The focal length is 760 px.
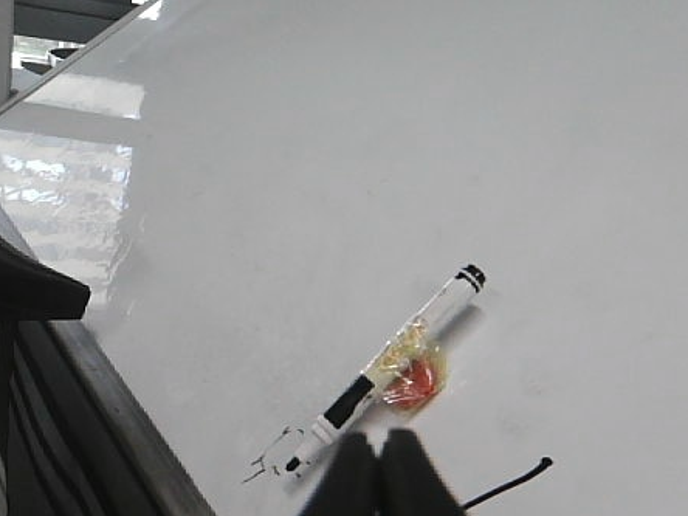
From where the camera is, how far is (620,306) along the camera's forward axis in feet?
1.20

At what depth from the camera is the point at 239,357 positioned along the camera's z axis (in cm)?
46.4

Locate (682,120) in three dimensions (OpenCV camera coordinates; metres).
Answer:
(0.190, -0.077, 0.421)

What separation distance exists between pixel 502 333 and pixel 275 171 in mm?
261

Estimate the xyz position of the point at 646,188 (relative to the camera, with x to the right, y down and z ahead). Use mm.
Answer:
(163, -38, 403)

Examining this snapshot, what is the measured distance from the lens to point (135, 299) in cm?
55.3

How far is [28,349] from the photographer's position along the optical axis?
2.209 feet

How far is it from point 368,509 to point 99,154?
710 mm

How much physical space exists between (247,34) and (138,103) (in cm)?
12.9

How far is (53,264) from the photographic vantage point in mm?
645

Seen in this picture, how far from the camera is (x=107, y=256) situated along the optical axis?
2.017ft

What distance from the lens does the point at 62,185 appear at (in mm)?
736

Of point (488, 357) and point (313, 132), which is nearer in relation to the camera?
point (488, 357)

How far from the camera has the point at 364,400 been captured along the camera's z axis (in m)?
0.39

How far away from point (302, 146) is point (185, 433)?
0.25 metres

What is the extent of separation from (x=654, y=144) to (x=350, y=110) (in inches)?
9.57

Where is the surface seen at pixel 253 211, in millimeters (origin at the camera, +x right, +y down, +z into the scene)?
(-66, -34, 562)

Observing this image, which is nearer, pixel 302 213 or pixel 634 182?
pixel 634 182

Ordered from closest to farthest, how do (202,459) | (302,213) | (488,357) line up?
1. (488,357)
2. (202,459)
3. (302,213)

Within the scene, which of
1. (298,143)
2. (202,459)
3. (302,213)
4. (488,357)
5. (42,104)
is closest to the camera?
(488,357)

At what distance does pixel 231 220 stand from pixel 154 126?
213 millimetres

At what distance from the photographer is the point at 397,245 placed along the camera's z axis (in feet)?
1.53

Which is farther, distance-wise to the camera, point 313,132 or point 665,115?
point 313,132
